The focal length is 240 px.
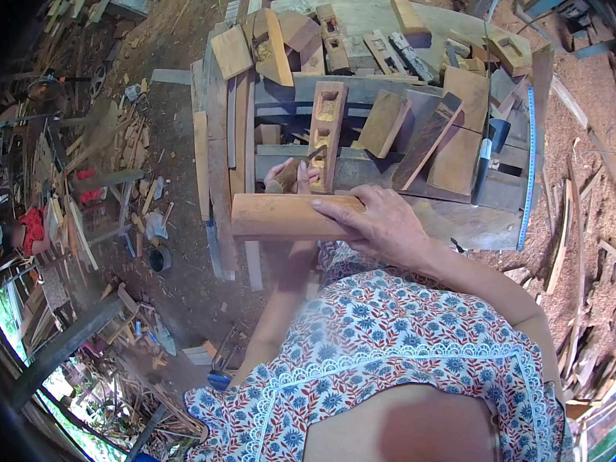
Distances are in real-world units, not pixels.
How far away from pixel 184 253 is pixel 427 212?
163.3 centimetres

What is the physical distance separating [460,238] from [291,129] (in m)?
0.516

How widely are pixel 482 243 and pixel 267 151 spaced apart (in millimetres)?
608

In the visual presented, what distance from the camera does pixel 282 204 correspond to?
0.276 metres

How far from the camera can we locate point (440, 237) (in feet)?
1.746

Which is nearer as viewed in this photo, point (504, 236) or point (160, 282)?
point (504, 236)

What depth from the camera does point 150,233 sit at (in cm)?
165.0

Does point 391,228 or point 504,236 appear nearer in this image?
point 391,228

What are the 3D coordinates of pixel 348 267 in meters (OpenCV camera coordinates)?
(0.065, 0.060, 0.383)

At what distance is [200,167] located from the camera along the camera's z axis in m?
0.574

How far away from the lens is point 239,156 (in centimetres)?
55.8

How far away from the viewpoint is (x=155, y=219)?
160.7cm

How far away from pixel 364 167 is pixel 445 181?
18.6 centimetres

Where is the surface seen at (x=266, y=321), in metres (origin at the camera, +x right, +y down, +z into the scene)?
(-0.068, 0.146, 0.360)

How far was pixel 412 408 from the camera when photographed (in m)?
0.118

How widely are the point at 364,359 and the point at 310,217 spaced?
0.166 metres

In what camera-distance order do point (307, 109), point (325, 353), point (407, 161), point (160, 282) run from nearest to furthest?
point (325, 353) → point (407, 161) → point (307, 109) → point (160, 282)

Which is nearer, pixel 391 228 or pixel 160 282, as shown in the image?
pixel 391 228

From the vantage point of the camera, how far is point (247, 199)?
274mm

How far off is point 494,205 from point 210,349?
214.0 centimetres

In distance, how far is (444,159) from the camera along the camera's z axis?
420mm

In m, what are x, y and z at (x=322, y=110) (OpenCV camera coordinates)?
(0.029, -0.274, 0.489)

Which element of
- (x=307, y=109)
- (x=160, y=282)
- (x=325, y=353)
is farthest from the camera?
(x=160, y=282)
